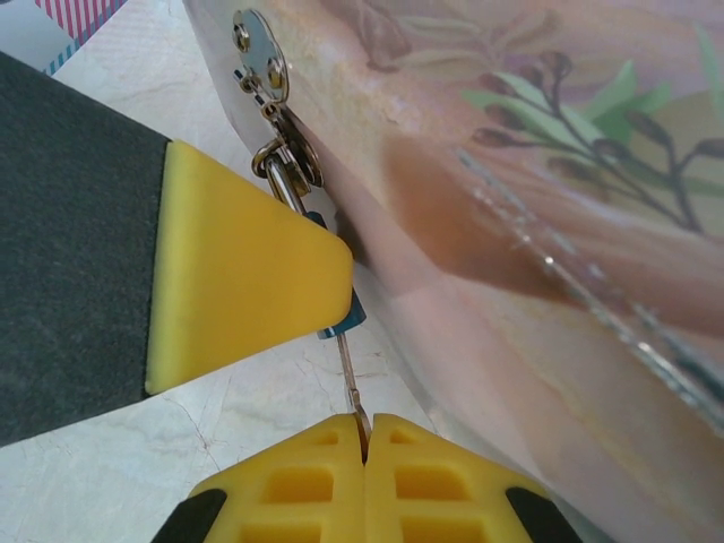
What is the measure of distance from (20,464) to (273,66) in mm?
269

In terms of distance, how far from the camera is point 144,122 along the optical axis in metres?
0.334

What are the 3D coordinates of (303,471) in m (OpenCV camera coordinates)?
(-0.009, 0.032, 0.072)

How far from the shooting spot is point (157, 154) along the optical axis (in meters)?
0.062

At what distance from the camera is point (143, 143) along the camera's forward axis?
2.40 inches

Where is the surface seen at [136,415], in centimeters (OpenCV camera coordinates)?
(-11.1, 7.2, 22.2)

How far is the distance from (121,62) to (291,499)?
1.433 feet

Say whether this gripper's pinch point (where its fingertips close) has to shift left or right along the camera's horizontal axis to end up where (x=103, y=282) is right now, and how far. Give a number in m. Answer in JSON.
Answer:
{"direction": "left", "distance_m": 0.035}

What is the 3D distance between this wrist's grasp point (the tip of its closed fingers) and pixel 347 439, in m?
0.015

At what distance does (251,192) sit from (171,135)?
0.281 metres

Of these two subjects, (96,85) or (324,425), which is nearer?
(324,425)

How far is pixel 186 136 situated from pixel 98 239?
27.6cm

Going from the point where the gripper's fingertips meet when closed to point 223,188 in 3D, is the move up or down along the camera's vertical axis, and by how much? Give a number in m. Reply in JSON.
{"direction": "up", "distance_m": 0.048}

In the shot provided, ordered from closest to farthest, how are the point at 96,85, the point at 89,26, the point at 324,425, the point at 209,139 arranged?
the point at 324,425 → the point at 209,139 → the point at 96,85 → the point at 89,26

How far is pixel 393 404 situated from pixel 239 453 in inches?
2.85

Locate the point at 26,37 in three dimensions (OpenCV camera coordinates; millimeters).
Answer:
(-346, -247, 462)

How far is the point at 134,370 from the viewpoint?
0.060 meters

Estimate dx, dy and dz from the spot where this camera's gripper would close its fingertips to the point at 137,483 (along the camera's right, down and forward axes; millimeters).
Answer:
(-104, 63, 113)

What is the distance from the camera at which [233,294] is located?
0.068 m

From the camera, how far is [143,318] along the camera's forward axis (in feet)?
0.198

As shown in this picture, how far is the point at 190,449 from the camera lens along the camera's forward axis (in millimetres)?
202

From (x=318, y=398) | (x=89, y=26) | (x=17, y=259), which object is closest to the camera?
(x=17, y=259)

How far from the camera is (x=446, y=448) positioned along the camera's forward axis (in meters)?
0.075

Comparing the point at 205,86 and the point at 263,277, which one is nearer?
the point at 263,277

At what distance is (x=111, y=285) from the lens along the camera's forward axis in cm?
5.9

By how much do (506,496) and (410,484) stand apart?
1.6 centimetres

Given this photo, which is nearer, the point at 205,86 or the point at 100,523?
the point at 100,523
